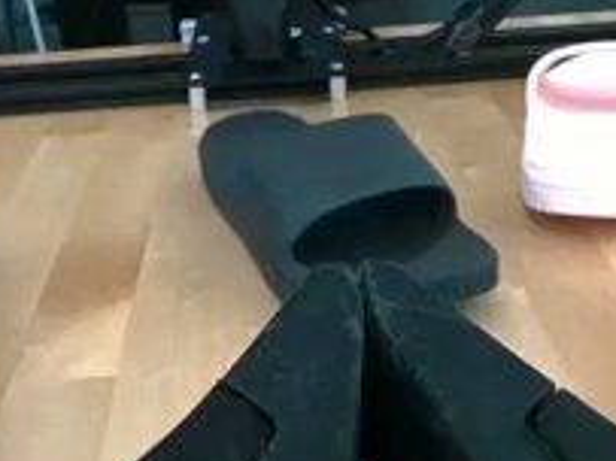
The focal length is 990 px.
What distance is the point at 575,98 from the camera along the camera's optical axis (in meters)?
0.625

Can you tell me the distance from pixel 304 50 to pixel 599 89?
23.3cm

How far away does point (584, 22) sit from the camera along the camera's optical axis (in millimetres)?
789

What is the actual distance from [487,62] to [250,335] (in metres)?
0.384

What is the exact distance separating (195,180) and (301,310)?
21.12 inches

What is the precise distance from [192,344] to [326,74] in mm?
343

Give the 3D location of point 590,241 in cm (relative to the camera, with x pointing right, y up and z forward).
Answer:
(14.6, -0.4, 52.0)

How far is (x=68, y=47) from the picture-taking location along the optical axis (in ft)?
3.434

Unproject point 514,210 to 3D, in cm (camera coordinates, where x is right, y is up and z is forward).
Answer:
(11.4, 1.2, 55.4)

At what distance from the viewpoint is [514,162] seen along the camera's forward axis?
2.020ft

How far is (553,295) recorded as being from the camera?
0.471 m

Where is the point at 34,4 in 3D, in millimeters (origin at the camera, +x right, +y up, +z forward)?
(-295, 244, 1030)

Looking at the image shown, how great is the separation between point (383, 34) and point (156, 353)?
1.464ft

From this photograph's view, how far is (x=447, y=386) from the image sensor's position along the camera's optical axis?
0.075m

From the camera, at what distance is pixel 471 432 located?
6.9cm

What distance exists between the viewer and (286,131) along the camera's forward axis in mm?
543

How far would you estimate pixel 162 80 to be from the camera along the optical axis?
0.753 meters
